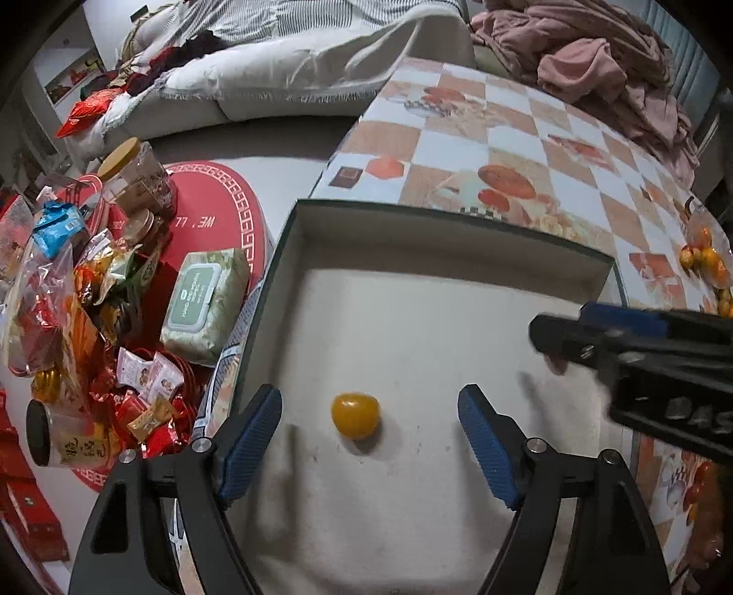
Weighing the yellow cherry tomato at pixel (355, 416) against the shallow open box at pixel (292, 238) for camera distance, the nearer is the yellow cherry tomato.
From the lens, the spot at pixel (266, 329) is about 13.3 cm away.
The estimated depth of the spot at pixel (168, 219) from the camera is 44.1 cm.
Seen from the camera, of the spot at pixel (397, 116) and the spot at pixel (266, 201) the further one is the spot at pixel (266, 201).
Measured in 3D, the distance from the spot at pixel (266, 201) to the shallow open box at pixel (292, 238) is 91.9 cm.
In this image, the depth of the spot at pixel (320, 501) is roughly 11.6 cm.
